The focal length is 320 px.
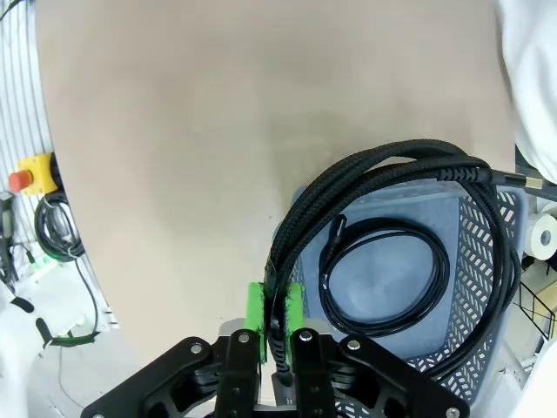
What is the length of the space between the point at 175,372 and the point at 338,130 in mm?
294

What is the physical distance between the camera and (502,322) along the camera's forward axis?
255mm

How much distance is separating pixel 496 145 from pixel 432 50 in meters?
0.139

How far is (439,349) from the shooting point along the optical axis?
0.414m

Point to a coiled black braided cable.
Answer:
(409, 252)

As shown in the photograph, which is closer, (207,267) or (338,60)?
(338,60)

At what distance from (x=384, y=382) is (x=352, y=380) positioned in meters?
0.015

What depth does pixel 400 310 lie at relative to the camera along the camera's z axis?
0.391 m

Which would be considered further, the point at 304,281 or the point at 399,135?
the point at 304,281

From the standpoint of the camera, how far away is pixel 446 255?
34.8cm

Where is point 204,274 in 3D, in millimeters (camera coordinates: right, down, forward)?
(-95, 76, 395)

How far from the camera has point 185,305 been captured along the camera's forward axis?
41.4 centimetres

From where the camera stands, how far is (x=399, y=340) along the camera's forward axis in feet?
1.345

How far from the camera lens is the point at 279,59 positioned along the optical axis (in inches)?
11.95

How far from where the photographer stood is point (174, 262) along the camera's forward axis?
39.2 cm

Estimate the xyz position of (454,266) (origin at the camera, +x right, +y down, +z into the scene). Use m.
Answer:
(0.231, 0.067, 0.365)

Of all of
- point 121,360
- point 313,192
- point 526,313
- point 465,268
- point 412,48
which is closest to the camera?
point 313,192

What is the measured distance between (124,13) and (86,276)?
515mm
